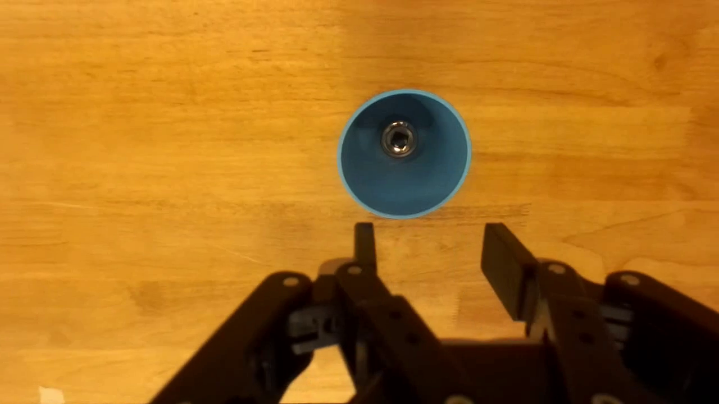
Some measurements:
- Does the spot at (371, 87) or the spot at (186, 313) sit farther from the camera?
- The farther one is the spot at (186, 313).
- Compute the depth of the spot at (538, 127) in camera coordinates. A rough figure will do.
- It's about 32 cm away.
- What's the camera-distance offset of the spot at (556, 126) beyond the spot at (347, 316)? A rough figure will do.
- The spot at (556, 126) is farther by 21 cm.
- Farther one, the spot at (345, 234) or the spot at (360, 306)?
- The spot at (345, 234) sits farther back.
